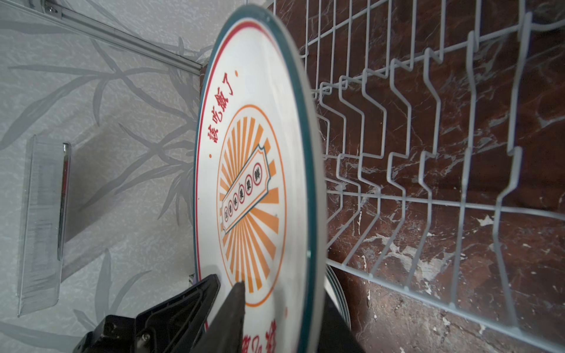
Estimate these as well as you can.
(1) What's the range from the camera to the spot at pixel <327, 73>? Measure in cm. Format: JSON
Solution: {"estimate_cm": 32.7}
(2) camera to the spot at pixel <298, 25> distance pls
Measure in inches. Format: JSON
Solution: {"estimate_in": 14.8}
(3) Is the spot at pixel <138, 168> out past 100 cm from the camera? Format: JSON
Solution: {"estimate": false}
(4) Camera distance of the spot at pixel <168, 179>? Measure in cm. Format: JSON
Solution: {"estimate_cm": 70.2}
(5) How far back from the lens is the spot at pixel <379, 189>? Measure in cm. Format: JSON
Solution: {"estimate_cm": 26.6}
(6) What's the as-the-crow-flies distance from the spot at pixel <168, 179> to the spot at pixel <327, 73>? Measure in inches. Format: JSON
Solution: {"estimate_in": 24.3}
